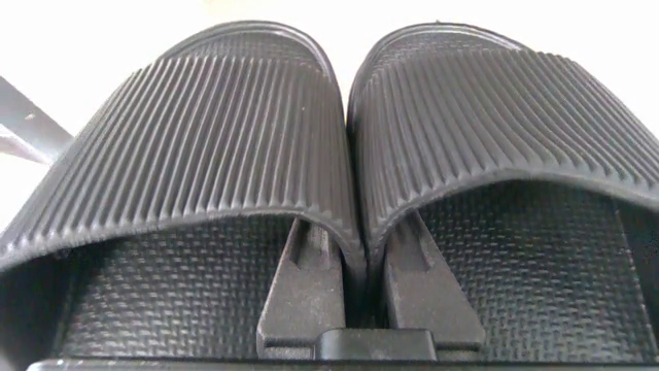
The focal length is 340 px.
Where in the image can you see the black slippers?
[340,134]

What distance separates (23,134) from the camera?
367 mm
